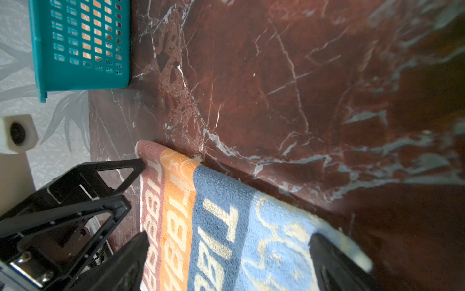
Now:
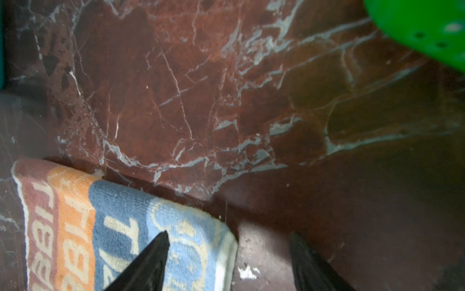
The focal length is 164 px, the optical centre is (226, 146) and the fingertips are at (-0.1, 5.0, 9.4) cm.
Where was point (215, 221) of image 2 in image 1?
[338, 234]
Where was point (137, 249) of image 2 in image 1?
[234, 237]
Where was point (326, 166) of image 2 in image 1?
out of view
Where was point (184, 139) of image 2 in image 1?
[297, 132]
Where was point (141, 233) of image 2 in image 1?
[241, 223]
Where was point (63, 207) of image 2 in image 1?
[168, 183]
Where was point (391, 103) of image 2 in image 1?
out of view
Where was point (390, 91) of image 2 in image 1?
out of view
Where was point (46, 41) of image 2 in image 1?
[160, 41]
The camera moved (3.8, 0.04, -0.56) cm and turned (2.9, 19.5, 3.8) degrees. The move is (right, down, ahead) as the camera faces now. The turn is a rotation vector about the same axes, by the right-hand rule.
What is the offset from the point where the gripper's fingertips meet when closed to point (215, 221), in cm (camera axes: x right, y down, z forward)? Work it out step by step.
Match in image 1: (338, 234)
Lens distortion: small
With the camera's turn undone = (338, 234) rotated by (-2.9, -19.5, -3.8) degrees = (276, 225)
Shift in x = 276 - 215 = 61 px
Pixels from centre = 276 - 226 = 50 px
Depth = (focal length * move right - pixels from centre * move ahead) / shift = (164 * 3.8 - 50 * (-0.56)) / 61 = (623.2 - (-28)) / 61 = 651.2 / 61 = 10.7 cm
Right of the camera ≈ -0.7 cm
Down from the camera ≈ 4.6 cm
Offset = (right, down, depth) - fingertips = (-0.7, 4.6, 10.7) - (-0.1, 5.0, 9.4) = (-0.6, -0.4, 1.3) cm
Is that point where the fingertips would close? maybe
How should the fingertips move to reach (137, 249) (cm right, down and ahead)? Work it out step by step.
Match in image 1: (234, 237)
Lens distortion: small
With the camera's turn undone = (234, 237) rotated by (-2.9, -19.5, -3.8) degrees = (183, 253)
Shift in x = 183 - 137 = 46 px
Pixels from centre = 183 - 226 = -43 px
Depth = (focal length * move right - pixels from centre * move ahead) / shift = (164 * 3.8 - (-43) * (-0.56)) / 46 = (623.2 - 24.08) / 46 = 599.12 / 46 = 13.0 cm
Right of the camera ≈ -7.0 cm
Down from the camera ≈ 7.6 cm
Offset = (right, down, depth) - fingertips = (-7.0, 7.6, 13.0) - (-0.1, 5.0, 9.4) = (-6.9, 2.6, 3.6) cm
Is that point where the fingertips would close? no
